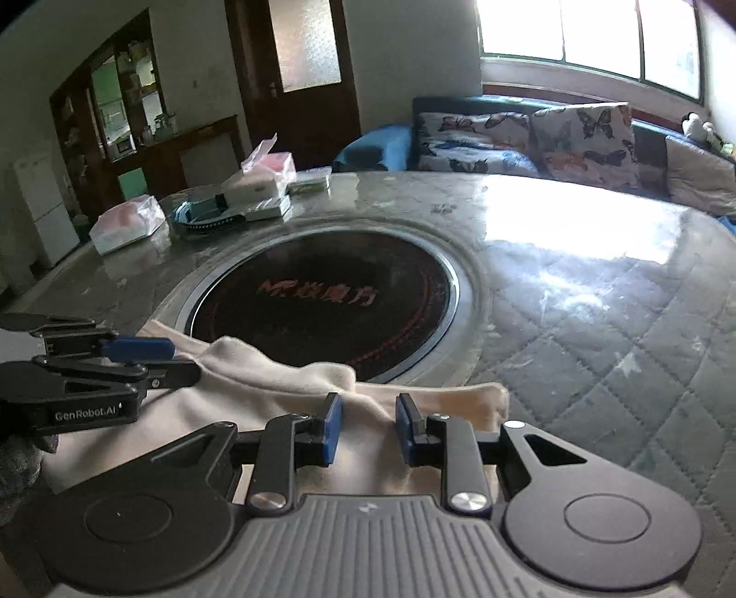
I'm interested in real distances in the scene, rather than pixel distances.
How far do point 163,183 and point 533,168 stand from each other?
8.122 ft

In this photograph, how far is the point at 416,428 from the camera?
3.88 inches

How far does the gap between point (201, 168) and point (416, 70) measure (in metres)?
1.721

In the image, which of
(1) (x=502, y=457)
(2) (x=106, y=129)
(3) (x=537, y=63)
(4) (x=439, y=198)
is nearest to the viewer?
(1) (x=502, y=457)

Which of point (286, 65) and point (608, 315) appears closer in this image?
point (608, 315)

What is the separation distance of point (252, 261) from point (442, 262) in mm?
197

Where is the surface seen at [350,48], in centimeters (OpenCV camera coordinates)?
(-10.6, -165.7, 160.8)

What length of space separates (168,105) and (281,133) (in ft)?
3.547

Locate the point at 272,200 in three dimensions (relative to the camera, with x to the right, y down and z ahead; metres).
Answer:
(-0.130, -0.162, 0.437)

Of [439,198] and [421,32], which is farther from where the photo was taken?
[421,32]

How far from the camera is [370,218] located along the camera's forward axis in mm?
391

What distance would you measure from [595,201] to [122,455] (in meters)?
0.578

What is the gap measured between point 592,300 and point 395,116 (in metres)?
2.004

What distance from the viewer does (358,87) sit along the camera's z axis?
177.3cm

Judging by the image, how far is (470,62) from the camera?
59.76 inches

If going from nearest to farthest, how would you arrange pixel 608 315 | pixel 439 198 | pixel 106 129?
pixel 608 315 < pixel 439 198 < pixel 106 129

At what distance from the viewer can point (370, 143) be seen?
1.325m

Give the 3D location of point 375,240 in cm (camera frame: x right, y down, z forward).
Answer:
(0.8, -8.1, 34.9)

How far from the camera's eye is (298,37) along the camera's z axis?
72.69 inches

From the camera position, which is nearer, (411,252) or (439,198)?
(411,252)

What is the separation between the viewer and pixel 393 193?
44.7 cm

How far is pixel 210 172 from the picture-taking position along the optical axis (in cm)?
229.4

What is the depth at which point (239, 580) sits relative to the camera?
0.116ft
